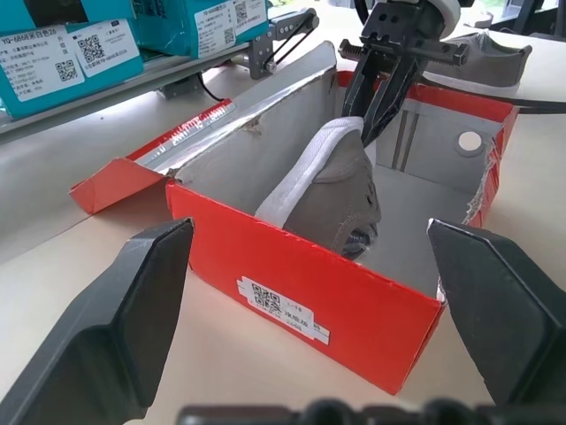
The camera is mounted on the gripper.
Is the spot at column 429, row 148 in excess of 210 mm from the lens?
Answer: yes
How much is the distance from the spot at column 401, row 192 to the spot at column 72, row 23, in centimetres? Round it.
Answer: about 33 cm
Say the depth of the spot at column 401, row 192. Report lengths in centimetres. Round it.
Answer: about 31 cm
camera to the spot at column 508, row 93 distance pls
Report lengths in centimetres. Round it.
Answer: about 43 cm
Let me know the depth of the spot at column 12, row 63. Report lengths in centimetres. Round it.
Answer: about 28 cm
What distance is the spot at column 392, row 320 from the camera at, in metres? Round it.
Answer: about 0.15 m
